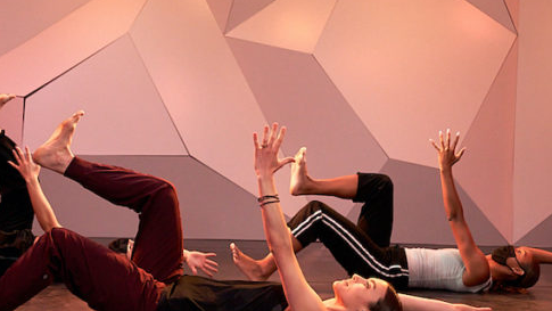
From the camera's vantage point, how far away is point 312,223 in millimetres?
4529

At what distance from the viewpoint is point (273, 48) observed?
863 cm

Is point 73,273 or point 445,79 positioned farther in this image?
point 445,79

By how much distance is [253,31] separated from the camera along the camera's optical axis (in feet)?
28.3

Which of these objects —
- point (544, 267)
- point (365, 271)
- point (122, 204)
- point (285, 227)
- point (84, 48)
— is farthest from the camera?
point (84, 48)

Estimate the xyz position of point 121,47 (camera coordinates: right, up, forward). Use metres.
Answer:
(-1.47, 1.02, 8.44)

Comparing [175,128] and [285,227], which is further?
[175,128]

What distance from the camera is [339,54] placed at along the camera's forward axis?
28.6 feet

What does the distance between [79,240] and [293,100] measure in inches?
235

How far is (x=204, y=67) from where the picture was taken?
8551 mm

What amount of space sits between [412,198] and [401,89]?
1061 millimetres

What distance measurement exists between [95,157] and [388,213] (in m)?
4.21

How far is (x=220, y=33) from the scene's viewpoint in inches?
338

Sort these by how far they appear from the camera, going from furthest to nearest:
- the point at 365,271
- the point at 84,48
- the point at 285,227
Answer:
the point at 84,48 > the point at 365,271 > the point at 285,227

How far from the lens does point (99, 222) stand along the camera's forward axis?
8.36m

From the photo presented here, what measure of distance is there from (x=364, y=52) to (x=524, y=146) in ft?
5.78

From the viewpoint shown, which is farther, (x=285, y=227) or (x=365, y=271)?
(x=365, y=271)

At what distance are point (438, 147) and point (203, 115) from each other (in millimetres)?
4311

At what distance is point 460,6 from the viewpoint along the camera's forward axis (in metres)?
8.75

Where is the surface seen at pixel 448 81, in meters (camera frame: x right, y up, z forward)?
(1.65, 0.70, 8.76)

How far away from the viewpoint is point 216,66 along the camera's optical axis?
8.57m

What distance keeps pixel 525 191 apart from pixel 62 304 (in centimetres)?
586

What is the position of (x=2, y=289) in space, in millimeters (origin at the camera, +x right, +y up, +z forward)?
(-861, -422, 2744)
